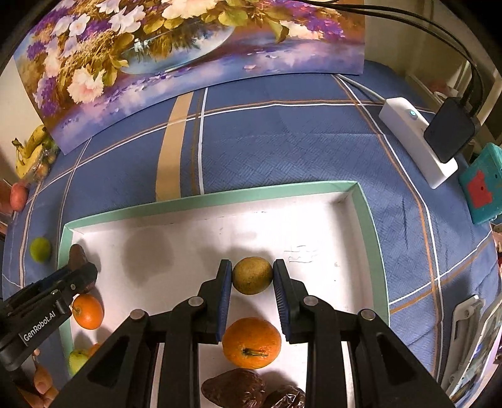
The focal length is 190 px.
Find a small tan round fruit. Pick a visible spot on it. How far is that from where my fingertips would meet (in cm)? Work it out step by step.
Where the fingertips would meet: pixel (251, 268), depth ≈ 12.9 cm
Small tan round fruit: pixel (251, 274), depth ≈ 10.8 cm
Ahead = object depth - fingertip depth = 10.8 - 12.9 = -2.1 cm
Right of the fingertips ≈ 0.0 cm
Down from the fingertips ≈ -0.3 cm
Straight-line distance = sqrt(ahead^2 + right^2 + down^2) = sqrt((-2.1)^2 + 0.0^2 + (-0.3)^2) = 2.1 cm
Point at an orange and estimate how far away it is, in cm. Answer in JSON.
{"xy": [251, 342], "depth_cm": 9.1}
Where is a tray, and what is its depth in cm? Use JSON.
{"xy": [154, 254], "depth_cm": 14.6}
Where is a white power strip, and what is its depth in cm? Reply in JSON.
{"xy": [400, 115], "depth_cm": 14.4}
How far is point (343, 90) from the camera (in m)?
0.20
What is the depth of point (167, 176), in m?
0.17
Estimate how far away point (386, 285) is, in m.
0.09
